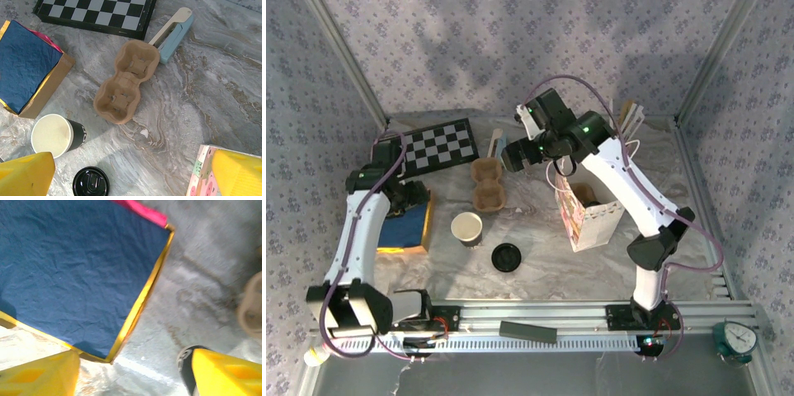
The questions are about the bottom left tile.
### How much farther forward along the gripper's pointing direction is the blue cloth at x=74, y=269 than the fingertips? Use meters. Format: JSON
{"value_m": 0.13}

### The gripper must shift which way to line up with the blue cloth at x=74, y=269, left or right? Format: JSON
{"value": "left"}

